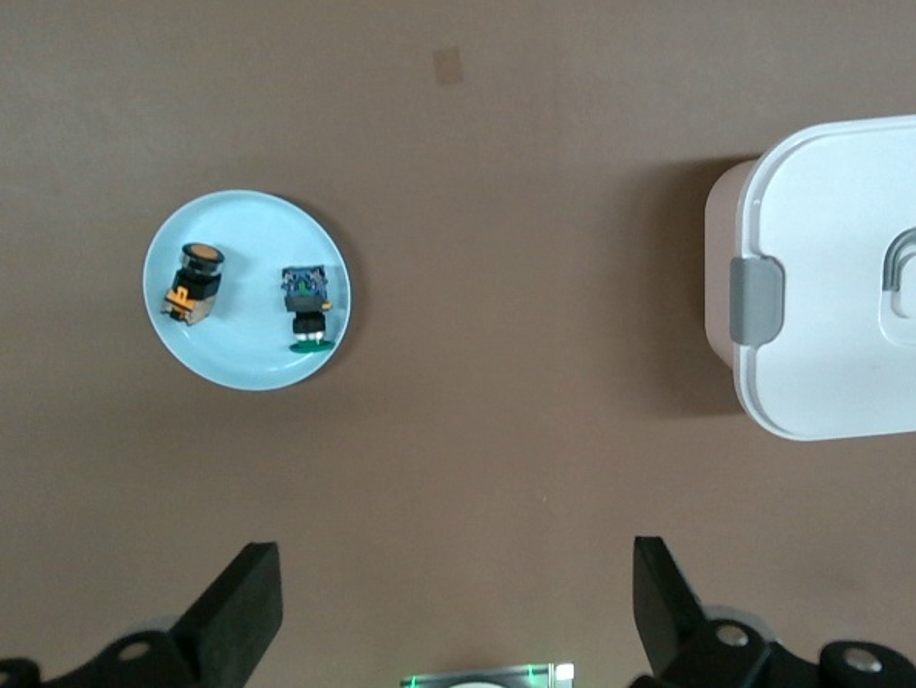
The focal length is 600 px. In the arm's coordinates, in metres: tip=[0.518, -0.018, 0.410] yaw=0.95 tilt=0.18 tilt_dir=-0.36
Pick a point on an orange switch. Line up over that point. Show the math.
Orange switch: at (195, 278)
Going straight down, the gripper lands at: (466, 275)
Error right in the picture ≈ -0.234 m
Error up in the picture ≈ 0.011 m
Picture right, in the arm's axes = (cos(yaw), sin(yaw)) = (cos(0.95), sin(0.95)) = (0.582, 0.813)
Picture up, in the arm's axes = (-sin(yaw), cos(yaw)) = (-0.813, 0.582)
Move = error right × picture right + error up × picture up = -0.234 × (0.582, 0.813) + 0.011 × (-0.813, 0.582) = (-0.145, -0.184) m
Target = tip + move = (0.518, -0.018) + (-0.145, -0.184) = (0.373, -0.202) m
Length of the move = √((-0.145)² + (-0.184)²) = 0.234 m
Already lined up (within 0.02 m)? 0.234 ≥ 0.02, so no
